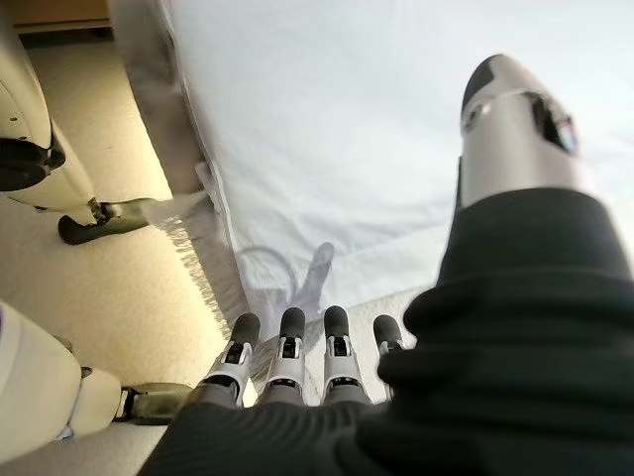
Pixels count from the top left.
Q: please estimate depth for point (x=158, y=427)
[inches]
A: ~20.0 inches
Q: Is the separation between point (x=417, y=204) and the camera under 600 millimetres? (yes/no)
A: Yes
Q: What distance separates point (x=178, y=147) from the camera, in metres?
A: ~0.327 metres
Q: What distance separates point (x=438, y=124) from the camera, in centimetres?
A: ~31.2 centimetres
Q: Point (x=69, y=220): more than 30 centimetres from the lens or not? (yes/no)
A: Yes
